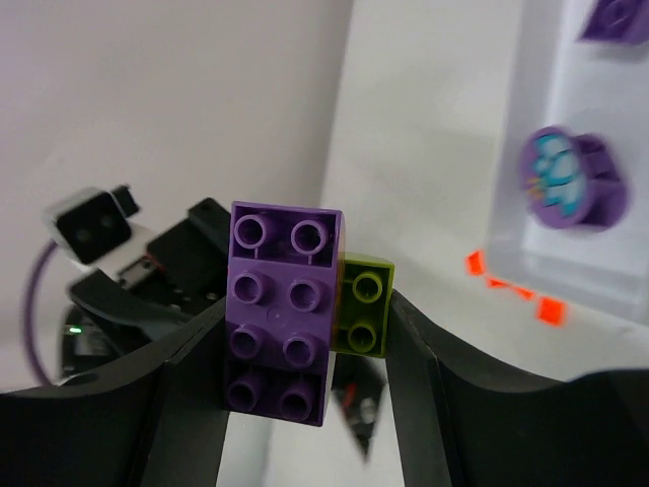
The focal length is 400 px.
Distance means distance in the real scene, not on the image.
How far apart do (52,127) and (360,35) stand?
0.486 m

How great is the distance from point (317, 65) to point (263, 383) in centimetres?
69.3

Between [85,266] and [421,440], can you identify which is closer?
[421,440]

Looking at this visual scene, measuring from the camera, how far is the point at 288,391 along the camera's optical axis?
111 mm

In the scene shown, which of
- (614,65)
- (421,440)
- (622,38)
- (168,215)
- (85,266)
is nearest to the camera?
(421,440)

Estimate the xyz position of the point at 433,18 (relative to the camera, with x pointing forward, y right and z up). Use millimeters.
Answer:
(412, 111, 236)

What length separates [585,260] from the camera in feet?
0.786

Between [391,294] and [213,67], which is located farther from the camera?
[213,67]

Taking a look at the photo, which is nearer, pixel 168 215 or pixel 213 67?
pixel 213 67

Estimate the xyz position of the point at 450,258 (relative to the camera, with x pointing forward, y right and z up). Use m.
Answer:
(0.365, 0.113, -0.011)

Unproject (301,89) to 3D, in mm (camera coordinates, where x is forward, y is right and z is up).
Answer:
(712, -44, 279)

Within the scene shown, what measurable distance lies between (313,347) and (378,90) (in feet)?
1.576

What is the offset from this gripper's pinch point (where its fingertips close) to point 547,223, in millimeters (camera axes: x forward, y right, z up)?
(80, 132, 32)

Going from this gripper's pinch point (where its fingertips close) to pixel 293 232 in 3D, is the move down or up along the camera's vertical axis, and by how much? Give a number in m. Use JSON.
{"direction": "up", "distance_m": 0.023}

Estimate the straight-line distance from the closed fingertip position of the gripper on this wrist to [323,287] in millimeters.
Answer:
42

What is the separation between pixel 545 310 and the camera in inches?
10.44

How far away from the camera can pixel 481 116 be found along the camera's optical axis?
33.6 centimetres

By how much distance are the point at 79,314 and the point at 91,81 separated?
45.8cm

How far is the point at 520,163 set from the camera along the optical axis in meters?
0.249

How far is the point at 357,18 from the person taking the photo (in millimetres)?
607

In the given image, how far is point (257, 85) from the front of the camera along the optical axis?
2.251 feet

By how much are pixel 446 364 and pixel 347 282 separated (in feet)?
0.177

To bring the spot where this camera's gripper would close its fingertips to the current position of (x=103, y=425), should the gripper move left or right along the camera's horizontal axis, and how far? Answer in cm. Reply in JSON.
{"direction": "left", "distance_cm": 2.7}

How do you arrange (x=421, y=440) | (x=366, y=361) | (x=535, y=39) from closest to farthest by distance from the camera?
(x=421, y=440)
(x=535, y=39)
(x=366, y=361)

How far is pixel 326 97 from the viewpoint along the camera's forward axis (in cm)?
73.1

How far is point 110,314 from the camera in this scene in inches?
8.98

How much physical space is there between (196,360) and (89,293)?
7.11 inches
